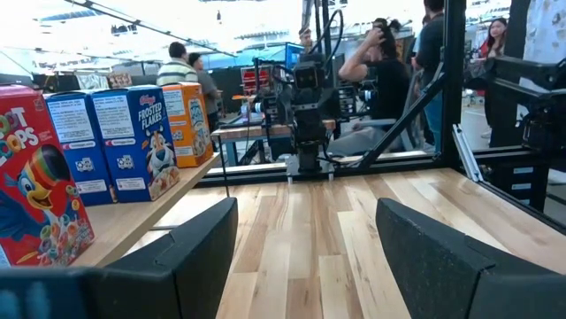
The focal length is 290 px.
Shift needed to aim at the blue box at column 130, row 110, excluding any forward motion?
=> left by 0.167 m, up by 0.006 m
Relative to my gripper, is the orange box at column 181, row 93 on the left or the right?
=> left
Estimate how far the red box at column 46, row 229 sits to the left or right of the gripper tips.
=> left by 0.172 m
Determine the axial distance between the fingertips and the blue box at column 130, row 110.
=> 0.192 m
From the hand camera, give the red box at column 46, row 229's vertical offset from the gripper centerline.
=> down by 0.054 m
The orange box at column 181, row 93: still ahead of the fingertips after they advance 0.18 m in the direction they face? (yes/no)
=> yes
